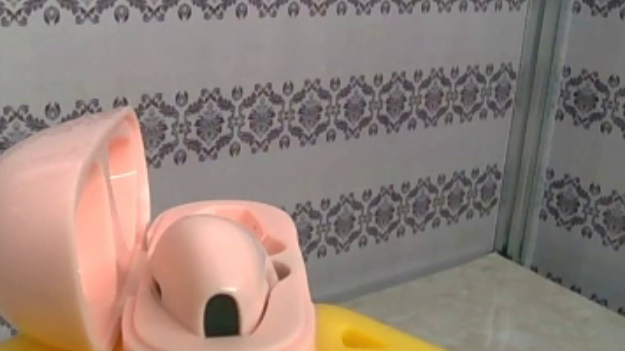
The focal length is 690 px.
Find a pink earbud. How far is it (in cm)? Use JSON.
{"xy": [211, 267], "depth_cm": 6.9}
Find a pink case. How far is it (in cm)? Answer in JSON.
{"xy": [74, 264], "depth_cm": 6.5}
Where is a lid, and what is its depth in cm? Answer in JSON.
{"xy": [62, 202], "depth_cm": 6.8}
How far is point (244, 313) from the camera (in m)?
0.07
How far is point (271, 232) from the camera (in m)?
0.09
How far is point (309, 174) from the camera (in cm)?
72.5
